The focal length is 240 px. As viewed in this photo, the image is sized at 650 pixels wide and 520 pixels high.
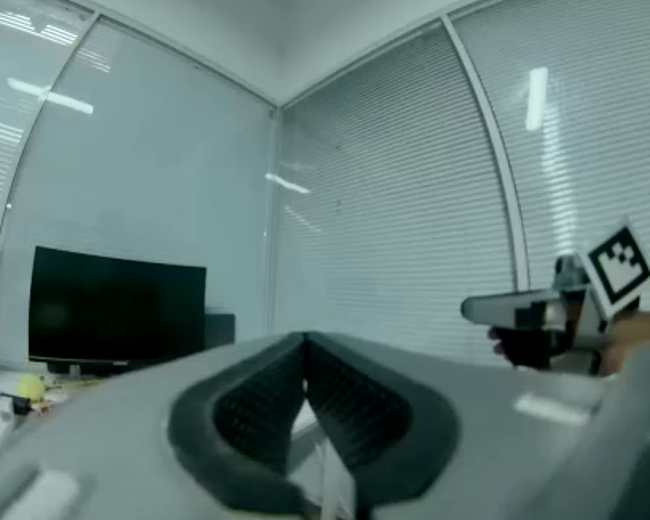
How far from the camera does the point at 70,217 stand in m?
0.576

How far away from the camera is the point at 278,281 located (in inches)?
50.92

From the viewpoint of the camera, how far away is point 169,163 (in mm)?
869

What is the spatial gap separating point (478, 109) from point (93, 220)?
1507 mm

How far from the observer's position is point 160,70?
767 millimetres

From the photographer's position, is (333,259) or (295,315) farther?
(295,315)

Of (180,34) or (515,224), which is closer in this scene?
(515,224)

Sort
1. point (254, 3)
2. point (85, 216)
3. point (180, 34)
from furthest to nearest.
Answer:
point (254, 3)
point (180, 34)
point (85, 216)

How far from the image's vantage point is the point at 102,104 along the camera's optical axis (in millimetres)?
600

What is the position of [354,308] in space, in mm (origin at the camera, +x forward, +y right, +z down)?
(1007, 122, 201)

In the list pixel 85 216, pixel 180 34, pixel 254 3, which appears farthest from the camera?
pixel 254 3

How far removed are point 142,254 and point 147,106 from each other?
2.209 ft

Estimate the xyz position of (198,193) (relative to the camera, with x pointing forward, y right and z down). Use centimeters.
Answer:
(99.0, -58.8, -29.8)

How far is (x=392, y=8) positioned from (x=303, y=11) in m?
0.896

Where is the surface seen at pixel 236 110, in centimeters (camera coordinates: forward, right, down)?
(114.0, -49.5, -84.6)

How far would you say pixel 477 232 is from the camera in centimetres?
75.3

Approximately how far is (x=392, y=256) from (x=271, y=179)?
847 millimetres

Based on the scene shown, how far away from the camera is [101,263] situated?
0.578 metres

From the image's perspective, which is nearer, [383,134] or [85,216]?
[85,216]

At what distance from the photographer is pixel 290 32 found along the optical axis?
135.1cm

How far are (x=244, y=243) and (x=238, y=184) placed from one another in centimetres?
31.9

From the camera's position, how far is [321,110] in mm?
1176

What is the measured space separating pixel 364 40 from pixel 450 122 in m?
0.743
